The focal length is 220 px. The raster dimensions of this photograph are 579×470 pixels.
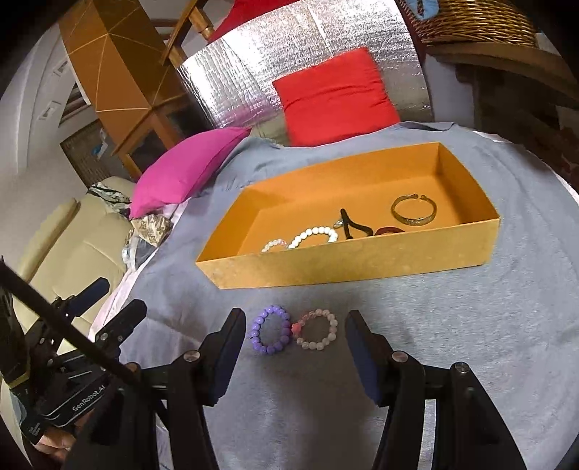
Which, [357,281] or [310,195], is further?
[310,195]

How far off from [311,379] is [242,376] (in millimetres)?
81

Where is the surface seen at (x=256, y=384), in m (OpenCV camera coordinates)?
(-0.039, 0.134, 0.201)

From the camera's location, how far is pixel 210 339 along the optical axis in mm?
87

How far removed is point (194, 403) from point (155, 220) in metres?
0.77

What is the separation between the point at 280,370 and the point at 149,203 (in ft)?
2.03

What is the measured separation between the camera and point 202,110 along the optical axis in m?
0.84

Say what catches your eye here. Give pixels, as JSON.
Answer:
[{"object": "pale pink bead bracelet", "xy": [317, 331]}, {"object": "gold open bangle", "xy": [413, 210]}, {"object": "purple bead bracelet", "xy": [270, 334]}]

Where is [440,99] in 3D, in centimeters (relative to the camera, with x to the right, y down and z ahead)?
(61.6, -64.9, 60.7)

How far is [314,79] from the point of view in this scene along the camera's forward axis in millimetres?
637

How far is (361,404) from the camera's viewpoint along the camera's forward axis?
0.15m

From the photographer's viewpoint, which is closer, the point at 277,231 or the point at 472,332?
the point at 472,332

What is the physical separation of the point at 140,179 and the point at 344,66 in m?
0.82

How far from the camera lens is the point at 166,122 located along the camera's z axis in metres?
0.73

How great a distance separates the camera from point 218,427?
0.579 ft

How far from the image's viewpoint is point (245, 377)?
0.691 ft

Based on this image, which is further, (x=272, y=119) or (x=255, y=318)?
(x=272, y=119)

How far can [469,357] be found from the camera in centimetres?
13.0
